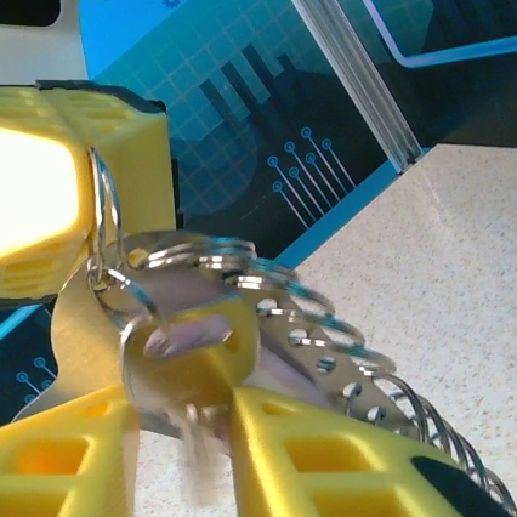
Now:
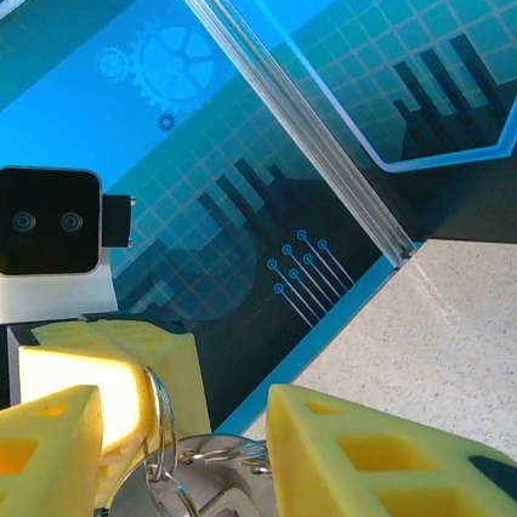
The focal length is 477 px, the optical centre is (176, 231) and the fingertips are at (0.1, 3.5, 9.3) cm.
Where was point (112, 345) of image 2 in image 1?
[56, 118]
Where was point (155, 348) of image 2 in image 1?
[111, 127]
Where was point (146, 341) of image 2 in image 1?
[102, 118]
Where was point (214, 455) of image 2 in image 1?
[175, 252]
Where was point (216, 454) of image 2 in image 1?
[178, 250]
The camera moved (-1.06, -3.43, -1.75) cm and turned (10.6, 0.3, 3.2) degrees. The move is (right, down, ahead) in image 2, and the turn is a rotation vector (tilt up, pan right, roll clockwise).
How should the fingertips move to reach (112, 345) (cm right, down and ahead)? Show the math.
In image 1: (56, 118)
Lens distortion: small
Corrected for the turn = (56, 118) rotated by (-10.6, -0.3, -3.2) degrees = (53, 215)
Disparity in y = 215 − 345 = -130 px
Pixels from centre = 215 − 231 = -16 px
Depth = (focal length × move down − pixels from centre × move ahead) / disparity = (477 × (-3.43) − (-16) × (-1.75)) / (-130) = (-1636.11 − 28) / (-130) = -1664.11 / (-130) = 12.8 cm
Right of the camera = (x − centre x) × depth / focal length = (112 − 176) × 12.8 / 477 = -1.7 cm
Down from the camera = (y − centre y) × depth / focal length = (345 − 231) × 12.8 / 477 = 3.1 cm
From the fingertips = (right, down, depth) − fingertips = (-1.7, 3.1, 12.8) − (0.1, 3.5, 9.3) = (-1.8, -0.4, 3.5) cm
Between the fingers? no
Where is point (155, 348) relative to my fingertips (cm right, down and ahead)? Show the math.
In image 1: (111, 127)
Lens distortion: small
Corrected for the turn = (111, 127) rotated by (-10.6, -0.3, -3.2) degrees = (107, 221)
Disparity in y = 221 − 348 = -127 px
Pixels from centre = 221 − 231 = -10 px
Depth = (focal length × move down − pixels from centre × move ahead) / disparity = (477 × (-3.43) − (-10) × (-1.75)) / (-127) = (-1636.11 − 17.5) / (-127) = -1653.61 / (-127) = 13.0 cm
Right of the camera = (x − centre x) × depth / focal length = (155 − 176) × 13.0 / 477 = -0.6 cm
Down from the camera = (y − centre y) × depth / focal length = (348 − 231) × 13.0 / 477 = 3.2 cm
From the fingertips = (right, down, depth) − fingertips = (-0.6, 3.2, 13.0) − (0.1, 3.5, 9.3) = (-0.7, -0.3, 3.7) cm
Between the fingers? no
